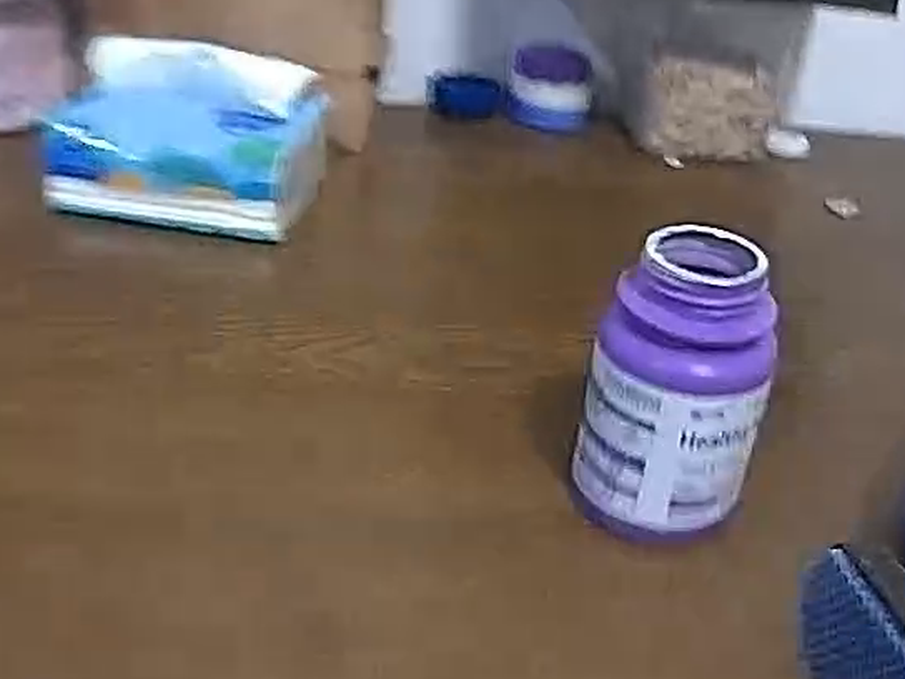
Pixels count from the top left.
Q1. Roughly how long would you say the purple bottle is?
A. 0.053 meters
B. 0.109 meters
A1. B.

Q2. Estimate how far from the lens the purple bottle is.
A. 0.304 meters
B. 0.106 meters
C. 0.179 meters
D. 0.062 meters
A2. A.

